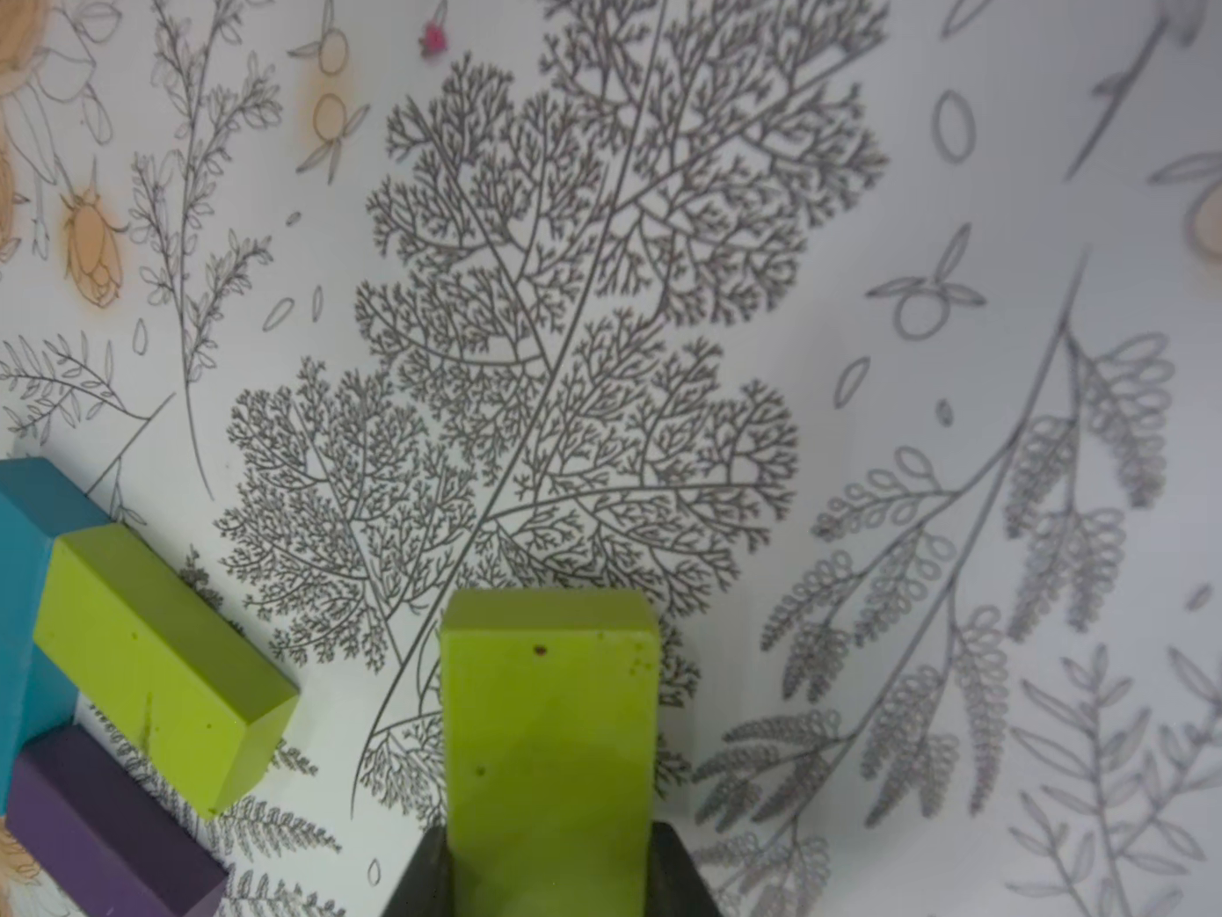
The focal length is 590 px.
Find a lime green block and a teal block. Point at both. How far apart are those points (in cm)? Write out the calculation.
Lime green block: pixel (552, 657), depth ≈ 8.0 cm
Teal block: pixel (7, 686), depth ≈ 14.8 cm
Offset across the image ≈ 13.7 cm
Depth offset = 14.8 - 8.0 = 6.8 cm
Straight-line distance = sqrt(offset across the image^2 + depth offset^2) = sqrt(13.7^2 + 6.8^2) = 15.3 cm
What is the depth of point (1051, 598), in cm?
7.7
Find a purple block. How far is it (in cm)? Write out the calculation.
Position in the image: (95, 829)
Opposite edges: (65, 893), (156, 802)
Span in the image = sqrt((156 - 65)^2 + (893 - 802)^2) = 129 px
Physical span ≈ 3.2 cm
Distance = focal length * physical span / span in the image = 590 * 3.2 / 129 = 14.6 cm
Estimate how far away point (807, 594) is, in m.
0.088
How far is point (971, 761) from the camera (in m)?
0.085
